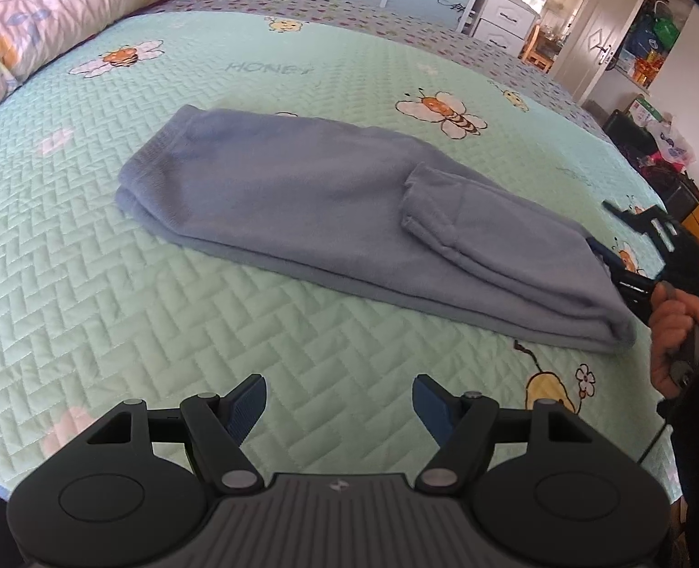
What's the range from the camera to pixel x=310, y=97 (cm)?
It's 38.4 cm away.
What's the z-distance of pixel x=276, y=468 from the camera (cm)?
The camera is 15.6 cm from pixel x=276, y=468.
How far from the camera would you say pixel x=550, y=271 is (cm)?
Its depth is about 25.8 cm.
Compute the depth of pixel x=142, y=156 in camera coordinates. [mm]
About 207 mm from the camera.
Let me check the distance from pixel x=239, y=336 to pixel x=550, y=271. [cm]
roughly 25.2 cm
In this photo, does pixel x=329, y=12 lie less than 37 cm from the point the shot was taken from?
no
